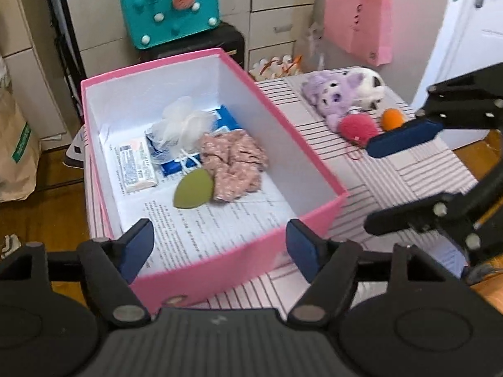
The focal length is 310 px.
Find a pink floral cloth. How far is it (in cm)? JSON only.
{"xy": [231, 156], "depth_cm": 37.0}
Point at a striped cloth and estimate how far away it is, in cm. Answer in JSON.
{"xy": [427, 169], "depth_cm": 41.2}
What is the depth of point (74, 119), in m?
1.36
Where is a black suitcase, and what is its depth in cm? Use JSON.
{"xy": [224, 36], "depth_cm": 98.0}
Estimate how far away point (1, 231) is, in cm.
102.9
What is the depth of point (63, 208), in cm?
112.7
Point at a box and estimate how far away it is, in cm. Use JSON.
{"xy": [245, 229], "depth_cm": 34.8}
